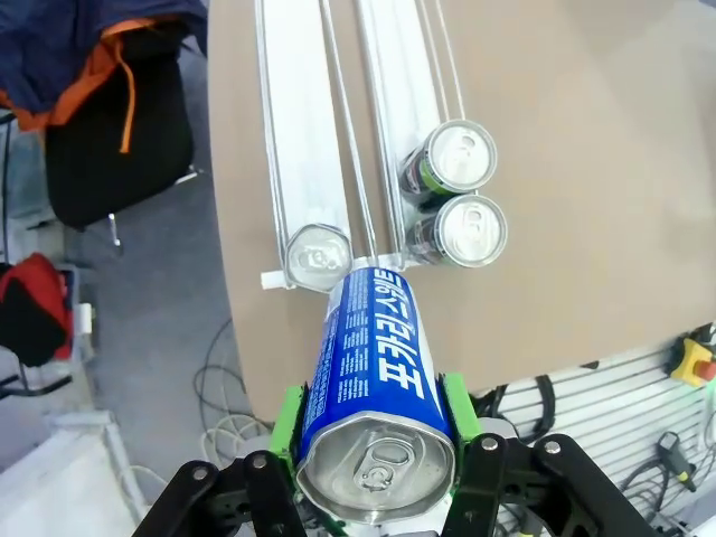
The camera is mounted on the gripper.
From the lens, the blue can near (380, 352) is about 13.5 cm away.
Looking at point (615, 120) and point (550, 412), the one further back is point (550, 412).
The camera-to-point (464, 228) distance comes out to 29.1 cm.
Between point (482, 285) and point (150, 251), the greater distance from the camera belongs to point (150, 251).
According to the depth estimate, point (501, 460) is 9.5 cm from the camera.
